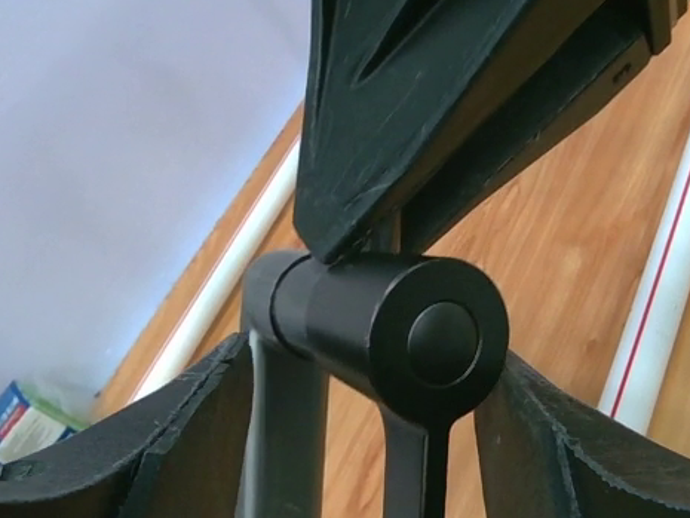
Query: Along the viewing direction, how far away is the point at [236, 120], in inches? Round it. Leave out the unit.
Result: 29
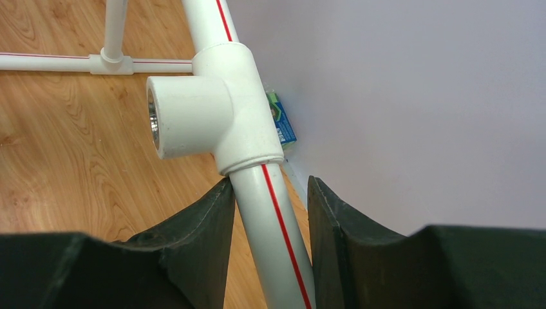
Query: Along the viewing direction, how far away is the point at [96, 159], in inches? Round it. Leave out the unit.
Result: 18
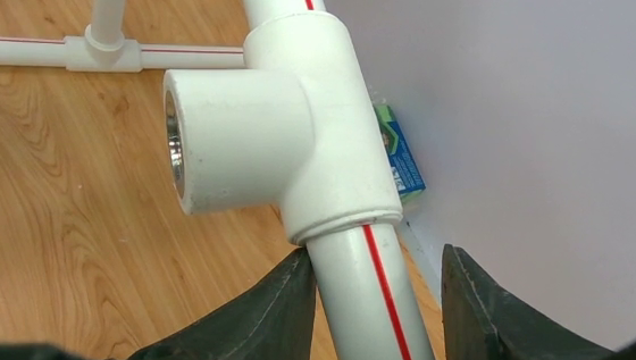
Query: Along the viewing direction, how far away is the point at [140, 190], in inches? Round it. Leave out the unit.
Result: 20
